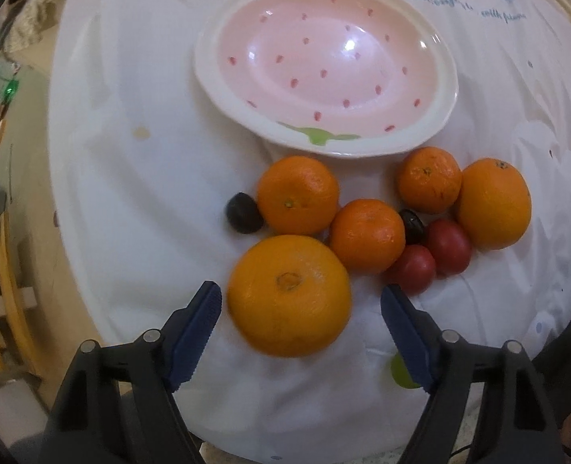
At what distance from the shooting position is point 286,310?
0.100 m

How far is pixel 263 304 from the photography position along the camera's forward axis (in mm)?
102

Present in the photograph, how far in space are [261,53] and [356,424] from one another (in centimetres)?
28.7

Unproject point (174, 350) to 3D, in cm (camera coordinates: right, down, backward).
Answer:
(-3.8, 4.1, -7.2)

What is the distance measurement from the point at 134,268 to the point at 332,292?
120mm

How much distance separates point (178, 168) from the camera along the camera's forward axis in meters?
0.139

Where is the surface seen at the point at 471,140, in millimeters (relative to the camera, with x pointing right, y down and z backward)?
(149, -72, -146)

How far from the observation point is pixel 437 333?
7.0 cm

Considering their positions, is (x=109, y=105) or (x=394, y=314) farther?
(x=109, y=105)

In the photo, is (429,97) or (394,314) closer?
(394,314)

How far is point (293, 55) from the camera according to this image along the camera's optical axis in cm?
15.7

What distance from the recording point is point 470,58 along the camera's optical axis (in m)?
0.142

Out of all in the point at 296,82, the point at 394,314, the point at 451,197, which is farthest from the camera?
the point at 296,82

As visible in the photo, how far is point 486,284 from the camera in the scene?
0.131 metres

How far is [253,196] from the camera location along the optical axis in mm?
146

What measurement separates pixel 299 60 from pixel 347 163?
9.4cm

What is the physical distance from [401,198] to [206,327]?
137 mm
